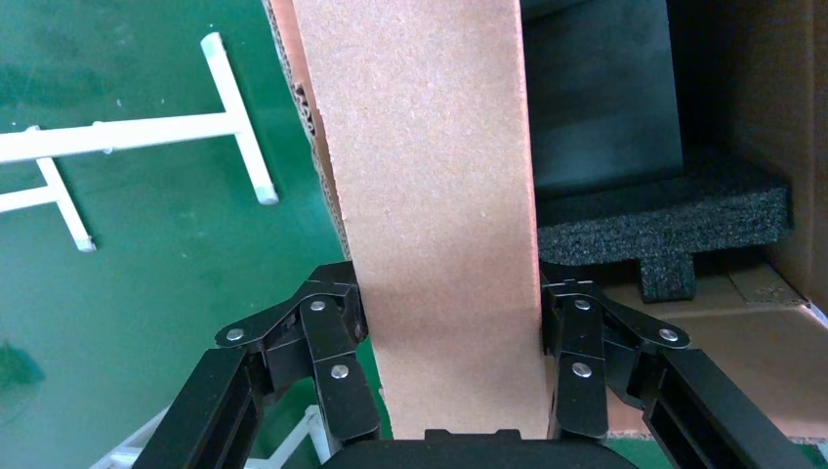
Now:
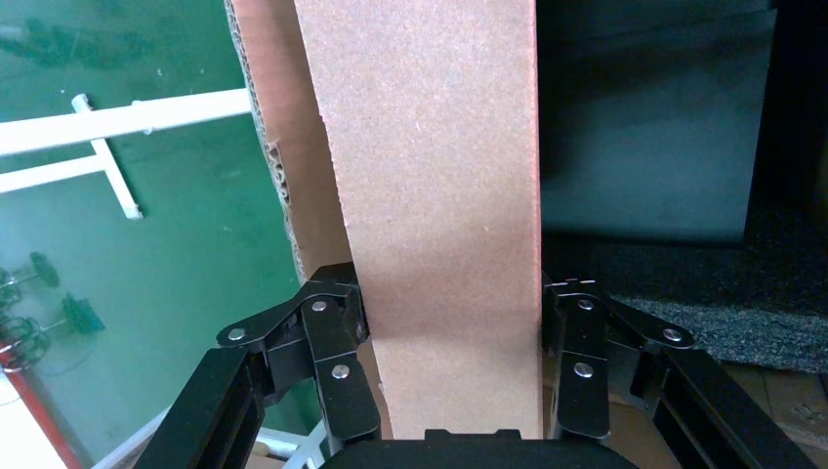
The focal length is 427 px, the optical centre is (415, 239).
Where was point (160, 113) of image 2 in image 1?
[120, 136]
